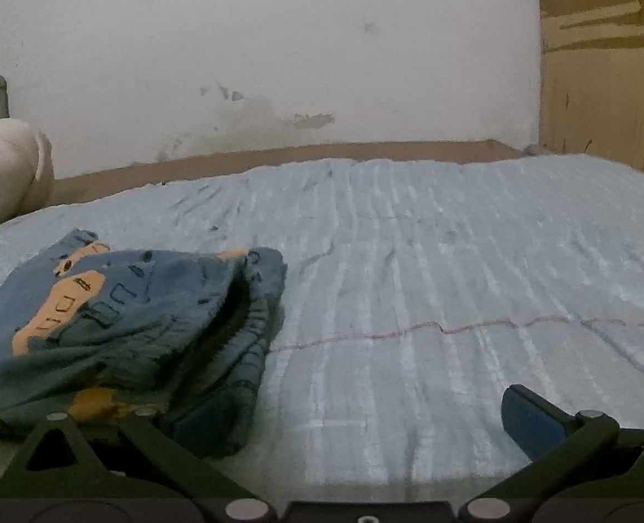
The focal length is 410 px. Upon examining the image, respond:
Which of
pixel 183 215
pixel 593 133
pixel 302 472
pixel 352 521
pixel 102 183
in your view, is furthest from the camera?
pixel 102 183

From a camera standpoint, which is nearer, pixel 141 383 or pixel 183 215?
pixel 141 383

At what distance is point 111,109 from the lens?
144.5 centimetres

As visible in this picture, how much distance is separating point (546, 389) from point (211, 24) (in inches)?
61.44

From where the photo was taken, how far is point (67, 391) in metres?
0.128

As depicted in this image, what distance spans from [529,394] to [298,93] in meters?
1.417

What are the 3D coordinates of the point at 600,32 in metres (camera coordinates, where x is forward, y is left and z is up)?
(0.787, -0.710, 0.636)

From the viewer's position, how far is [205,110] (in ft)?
4.671

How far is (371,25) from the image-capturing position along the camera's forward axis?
1250 mm

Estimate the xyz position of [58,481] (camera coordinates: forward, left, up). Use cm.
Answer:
(5.4, 4.8, -3.7)

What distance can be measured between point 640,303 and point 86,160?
186.8cm

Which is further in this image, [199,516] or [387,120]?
[387,120]

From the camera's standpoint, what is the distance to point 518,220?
0.361m

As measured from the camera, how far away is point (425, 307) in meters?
0.214

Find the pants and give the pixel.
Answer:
(111, 325)

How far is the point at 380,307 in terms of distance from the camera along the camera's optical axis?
0.726 feet

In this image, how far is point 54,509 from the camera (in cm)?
4.6

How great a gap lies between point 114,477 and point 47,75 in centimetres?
199.5
